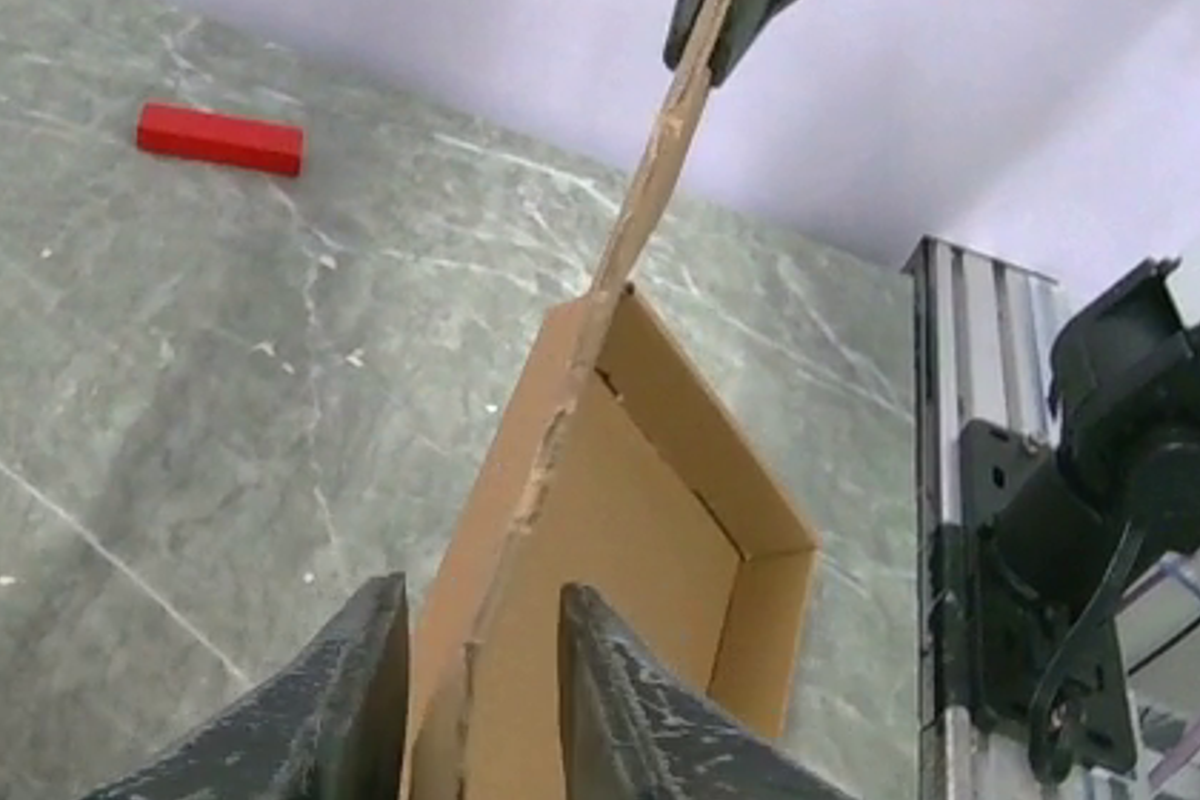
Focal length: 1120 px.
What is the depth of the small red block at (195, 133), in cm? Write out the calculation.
Actual size ≈ 8.7 cm
Opposite edges: (137, 124), (300, 152)
Size in the image = √((300 - 137)² + (152 - 124)²) = 165 px
Depth = focal length · actual size / size in the image = 1120 · 8.7 / 165 = 59.1 cm
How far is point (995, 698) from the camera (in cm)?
46.0
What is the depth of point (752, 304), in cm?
63.9
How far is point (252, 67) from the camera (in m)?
0.69
